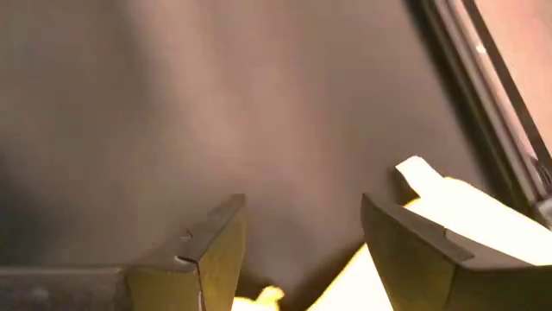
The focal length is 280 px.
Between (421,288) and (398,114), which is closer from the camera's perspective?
(421,288)

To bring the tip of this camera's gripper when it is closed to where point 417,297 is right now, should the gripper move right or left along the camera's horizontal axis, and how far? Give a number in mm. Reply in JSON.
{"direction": "right", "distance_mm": 25}

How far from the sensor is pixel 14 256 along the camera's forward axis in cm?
17.5

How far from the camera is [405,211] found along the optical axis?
8.9 cm

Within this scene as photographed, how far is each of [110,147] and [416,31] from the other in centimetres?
27.8

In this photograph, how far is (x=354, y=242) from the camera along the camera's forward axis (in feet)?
0.70

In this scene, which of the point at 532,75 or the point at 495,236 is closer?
the point at 495,236

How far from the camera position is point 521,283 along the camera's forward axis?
4.4cm

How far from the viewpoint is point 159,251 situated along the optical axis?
0.06m

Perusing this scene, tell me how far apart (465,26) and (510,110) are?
85 millimetres

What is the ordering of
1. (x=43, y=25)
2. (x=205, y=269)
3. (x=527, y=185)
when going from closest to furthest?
(x=205, y=269), (x=43, y=25), (x=527, y=185)

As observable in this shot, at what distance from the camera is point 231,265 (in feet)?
0.28

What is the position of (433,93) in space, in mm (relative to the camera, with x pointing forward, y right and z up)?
(250, 141, 57)

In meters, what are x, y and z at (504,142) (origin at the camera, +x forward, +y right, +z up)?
(0.237, 0.196, 0.012)

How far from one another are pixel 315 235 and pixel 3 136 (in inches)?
8.88

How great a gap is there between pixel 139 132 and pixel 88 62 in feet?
0.21

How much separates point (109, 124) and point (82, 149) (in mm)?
25

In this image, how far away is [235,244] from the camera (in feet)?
0.29

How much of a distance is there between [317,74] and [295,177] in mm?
89

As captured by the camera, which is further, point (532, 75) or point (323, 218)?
point (532, 75)

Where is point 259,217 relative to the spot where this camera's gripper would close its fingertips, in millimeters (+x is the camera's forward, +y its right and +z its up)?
(96, -24, -26)

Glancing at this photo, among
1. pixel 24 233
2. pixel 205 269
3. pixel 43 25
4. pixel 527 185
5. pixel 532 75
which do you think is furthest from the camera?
pixel 532 75

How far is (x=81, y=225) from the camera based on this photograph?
0.18 metres

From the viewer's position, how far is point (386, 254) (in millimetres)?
84

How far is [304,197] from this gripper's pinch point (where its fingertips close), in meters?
0.10

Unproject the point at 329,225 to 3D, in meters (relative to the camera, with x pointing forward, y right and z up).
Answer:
(0.213, 0.040, -0.052)

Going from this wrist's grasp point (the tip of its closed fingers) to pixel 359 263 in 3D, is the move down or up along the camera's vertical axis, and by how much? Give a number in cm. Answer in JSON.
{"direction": "down", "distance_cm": 5.8}
